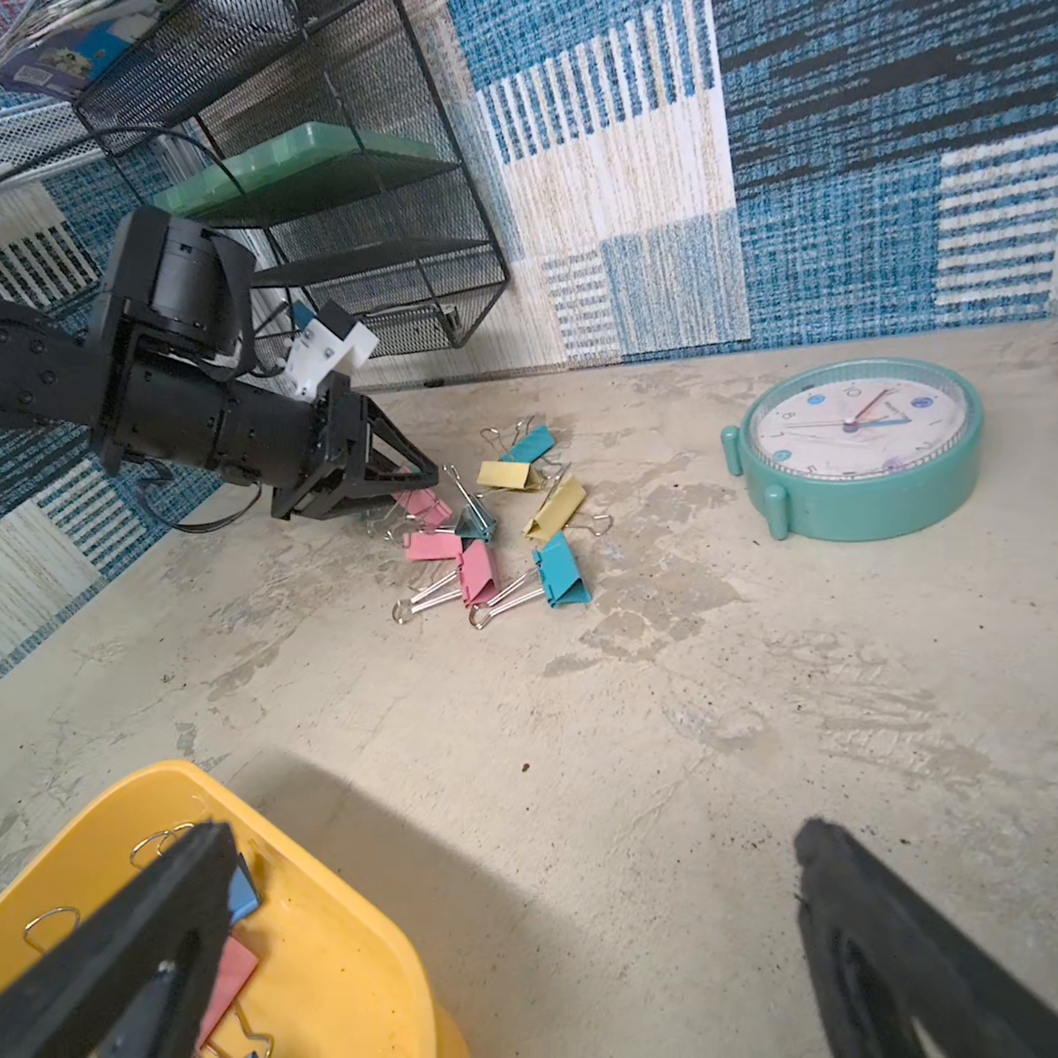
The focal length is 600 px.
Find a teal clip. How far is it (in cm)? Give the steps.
Pixel: (562, 578)
Opposite edges: (546, 544), (571, 602)
Span in the image = √((571 − 546)² + (602 − 544)²) = 63 px
Actual span ≈ 4.0 cm
Depth = focal length × actual span / span in the image = 600 × 4.0 / 63 = 38.1 cm
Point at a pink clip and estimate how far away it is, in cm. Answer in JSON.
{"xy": [473, 567], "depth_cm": 42.1}
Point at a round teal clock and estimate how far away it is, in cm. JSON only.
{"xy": [850, 450], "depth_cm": 34.2}
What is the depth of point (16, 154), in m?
0.591
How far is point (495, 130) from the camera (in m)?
0.564
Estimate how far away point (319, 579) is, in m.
0.512
